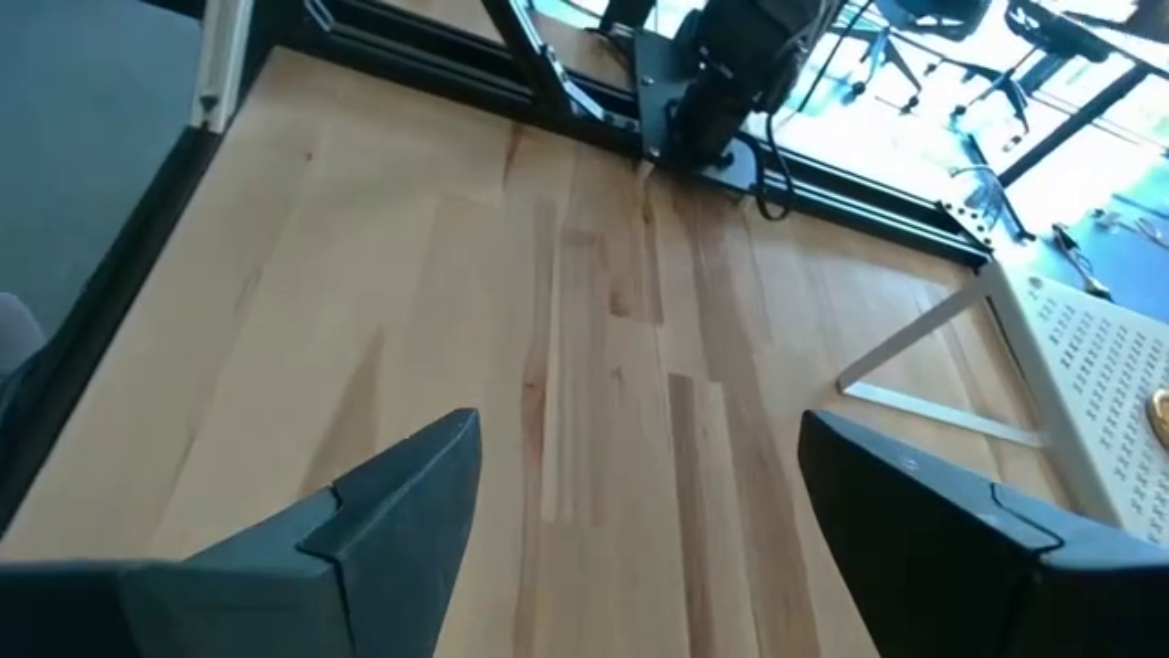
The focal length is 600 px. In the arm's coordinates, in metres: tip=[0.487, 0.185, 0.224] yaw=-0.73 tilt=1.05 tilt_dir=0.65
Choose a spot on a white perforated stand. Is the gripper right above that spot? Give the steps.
White perforated stand: at (1089, 348)
Where the gripper would land: (468, 651)
Offset right in the picture: about 0.325 m
Offset up in the picture: about 0.156 m
Picture right, in the arm's axes = (cos(yaw), sin(yaw)) = (cos(-0.73), sin(-0.73)) = (0.745, -0.667)
Picture up, in the arm's axes = (-sin(yaw), cos(yaw)) = (0.667, 0.745)
Move = offset right * picture right + offset up * picture up = 0.325 * (0.745, -0.667) + 0.156 * (0.667, 0.745) = (0.346, -0.101) m
Target = tip + move = (0.487, 0.185) + (0.346, -0.101) = (0.833, 0.084) m
Length of the move = sqrt(0.346^2 + (-0.101)^2) = 0.360 m
Lined up (within 0.02 m)? 0.360 >= 0.02, so no
